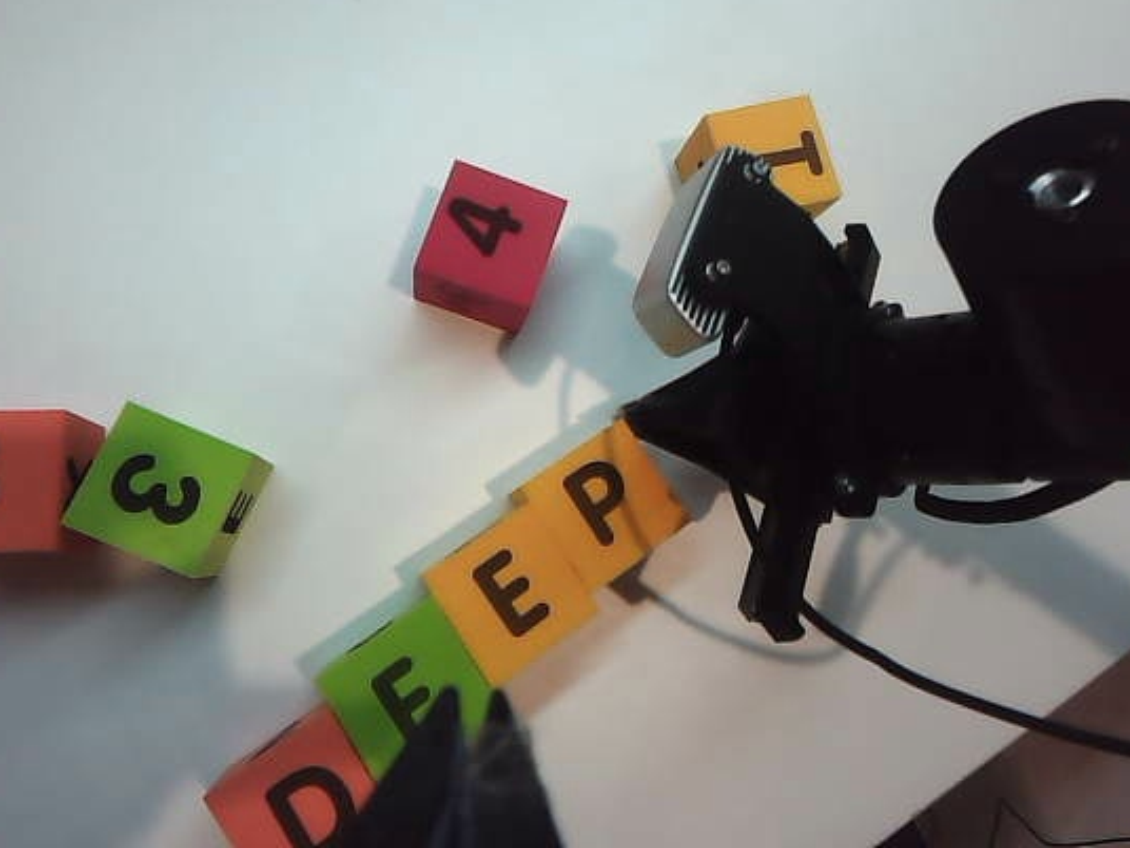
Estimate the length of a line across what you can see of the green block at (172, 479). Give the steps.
True span ≈ 4.8 cm
Edge pixels: (141, 555), (194, 429)
Apparent span = √((194 − 141)² + (555 − 429)²) = 137 px
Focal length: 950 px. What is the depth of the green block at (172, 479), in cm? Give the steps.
Depth = focal length × true span / apparent span = 950 × 4.8 / 137 = 33.3 cm
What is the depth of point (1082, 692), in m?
0.452
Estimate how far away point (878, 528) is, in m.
0.445
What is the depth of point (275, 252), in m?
0.428
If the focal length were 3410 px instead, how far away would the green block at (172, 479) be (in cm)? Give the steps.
Depth = focal length × true span / apparent span = 3410 × 4.8 / 137 = 119.5 cm
